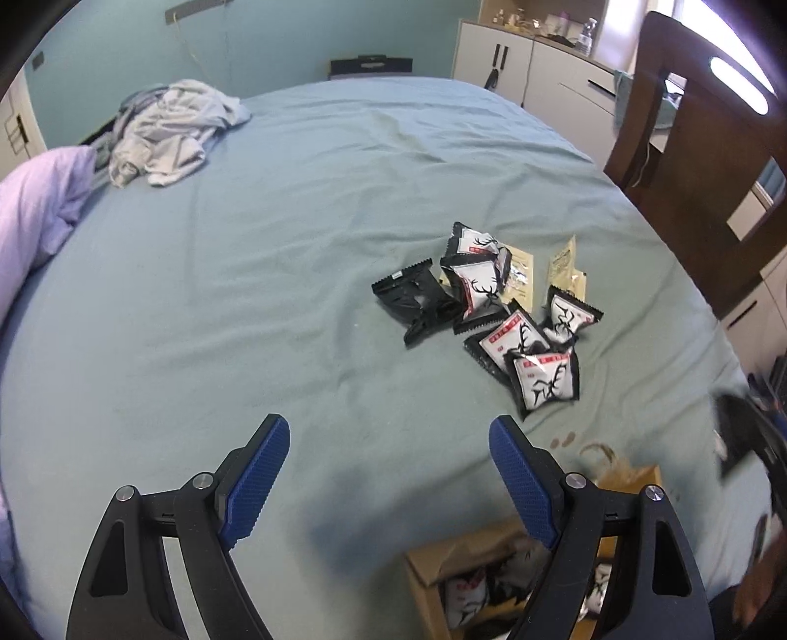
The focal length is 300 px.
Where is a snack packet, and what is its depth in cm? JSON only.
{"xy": [411, 292], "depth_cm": 23.8}
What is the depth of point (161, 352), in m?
0.22
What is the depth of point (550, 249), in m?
0.31
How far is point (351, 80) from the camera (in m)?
0.58
